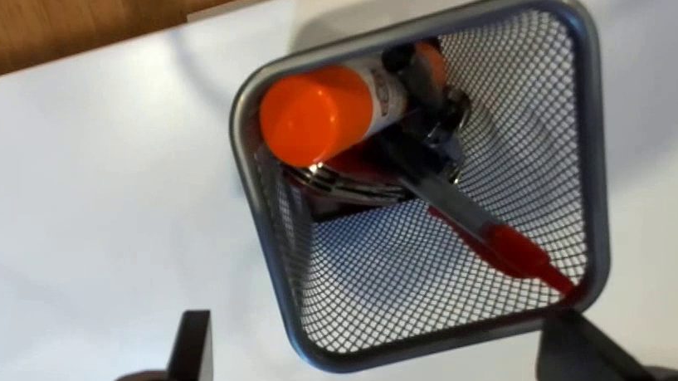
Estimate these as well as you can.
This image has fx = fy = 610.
the orange cap at (x=317, y=105) real width = 24 mm
depth of the orange cap at (x=317, y=105) = 170 mm
